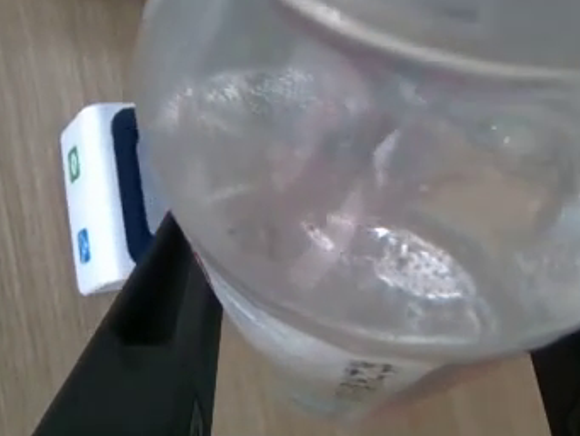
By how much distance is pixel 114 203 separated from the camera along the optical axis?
0.283m

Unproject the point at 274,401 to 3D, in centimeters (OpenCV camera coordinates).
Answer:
(-0.9, 11.8, 36.5)

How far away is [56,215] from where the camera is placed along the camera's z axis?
323mm

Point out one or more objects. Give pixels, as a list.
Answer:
- jar [415, 203]

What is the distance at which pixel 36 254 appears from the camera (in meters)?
0.313

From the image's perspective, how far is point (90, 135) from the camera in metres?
0.292

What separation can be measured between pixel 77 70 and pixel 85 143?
0.258 ft

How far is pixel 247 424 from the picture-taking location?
0.352 metres

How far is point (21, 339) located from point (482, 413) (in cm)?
35.6

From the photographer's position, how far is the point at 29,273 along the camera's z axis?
0.309 meters

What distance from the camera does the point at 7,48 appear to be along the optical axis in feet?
1.077

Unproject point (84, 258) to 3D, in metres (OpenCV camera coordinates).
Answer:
(-0.109, 0.021, 0.301)

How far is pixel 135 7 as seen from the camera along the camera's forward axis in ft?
1.240
